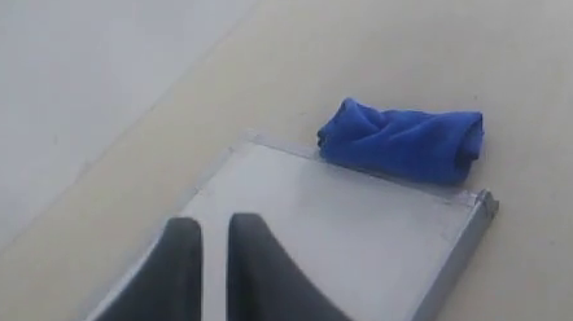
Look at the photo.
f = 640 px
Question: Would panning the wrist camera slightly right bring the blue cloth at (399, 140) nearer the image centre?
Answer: yes

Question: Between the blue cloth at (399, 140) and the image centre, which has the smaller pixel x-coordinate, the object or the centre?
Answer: the centre

